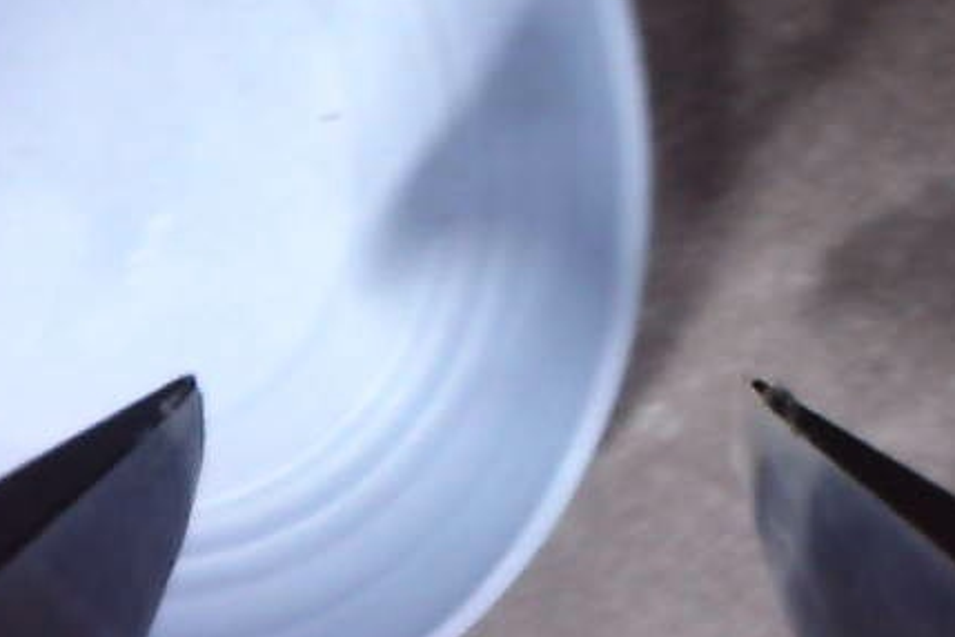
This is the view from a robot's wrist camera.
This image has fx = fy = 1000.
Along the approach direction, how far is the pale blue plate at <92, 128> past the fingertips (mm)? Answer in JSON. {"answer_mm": 48}
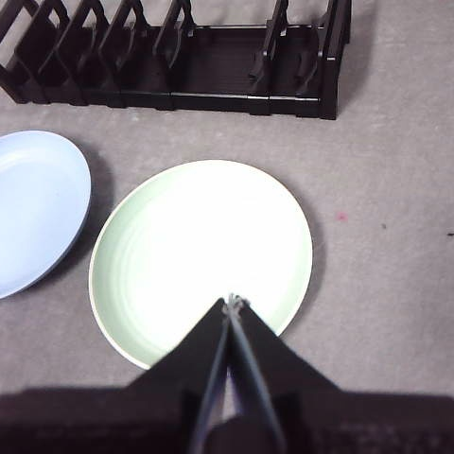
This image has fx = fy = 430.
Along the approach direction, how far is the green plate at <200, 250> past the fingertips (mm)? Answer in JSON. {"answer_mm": 263}
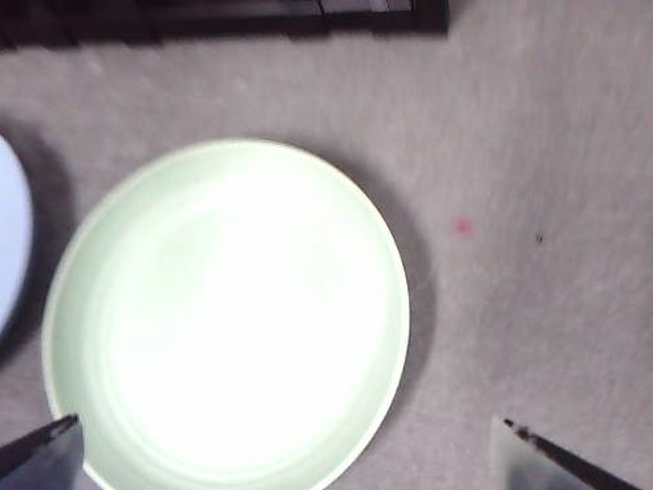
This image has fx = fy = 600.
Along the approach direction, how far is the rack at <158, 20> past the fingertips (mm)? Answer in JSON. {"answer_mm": 302}
